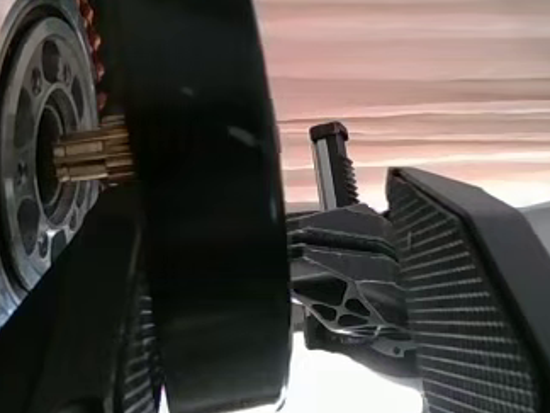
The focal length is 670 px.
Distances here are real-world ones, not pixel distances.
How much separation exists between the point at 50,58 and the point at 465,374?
0.239ft

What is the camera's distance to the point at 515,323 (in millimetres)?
67

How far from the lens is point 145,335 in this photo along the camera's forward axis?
0.264ft

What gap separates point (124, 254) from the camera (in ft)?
0.268

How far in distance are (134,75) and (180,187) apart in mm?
16

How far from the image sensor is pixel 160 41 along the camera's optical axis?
3.35 inches

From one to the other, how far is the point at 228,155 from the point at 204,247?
0.039 ft

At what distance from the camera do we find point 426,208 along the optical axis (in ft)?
0.294

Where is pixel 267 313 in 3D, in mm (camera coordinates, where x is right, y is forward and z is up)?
(-1, 90, -14)

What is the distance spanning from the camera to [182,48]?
3.34 inches

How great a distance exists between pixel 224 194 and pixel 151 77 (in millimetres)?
18

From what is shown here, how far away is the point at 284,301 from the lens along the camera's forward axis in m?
0.090

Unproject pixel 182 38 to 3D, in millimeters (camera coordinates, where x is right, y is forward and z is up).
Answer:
(-12, 85, 22)

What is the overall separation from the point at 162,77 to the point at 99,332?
0.109 ft

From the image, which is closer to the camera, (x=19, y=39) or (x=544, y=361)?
(x=544, y=361)

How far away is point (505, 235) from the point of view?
7.7cm

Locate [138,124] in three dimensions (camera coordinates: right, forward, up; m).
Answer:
(-0.018, 0.086, 0.011)

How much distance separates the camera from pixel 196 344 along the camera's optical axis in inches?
3.56

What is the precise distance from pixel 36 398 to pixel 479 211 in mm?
53

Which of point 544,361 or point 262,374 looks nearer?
point 544,361
